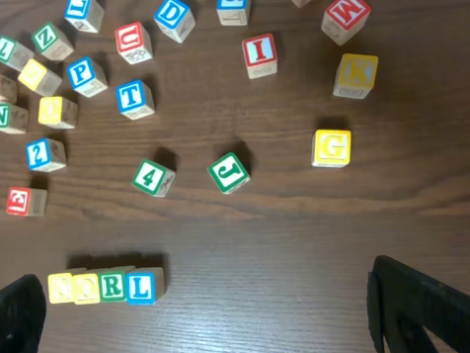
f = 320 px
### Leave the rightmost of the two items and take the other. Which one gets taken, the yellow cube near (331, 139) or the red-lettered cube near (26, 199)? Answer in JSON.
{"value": "the red-lettered cube"}

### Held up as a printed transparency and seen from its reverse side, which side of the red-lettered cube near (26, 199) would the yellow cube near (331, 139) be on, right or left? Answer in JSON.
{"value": "left"}

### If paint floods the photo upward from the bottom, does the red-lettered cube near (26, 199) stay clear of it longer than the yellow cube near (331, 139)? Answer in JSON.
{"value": "no"}

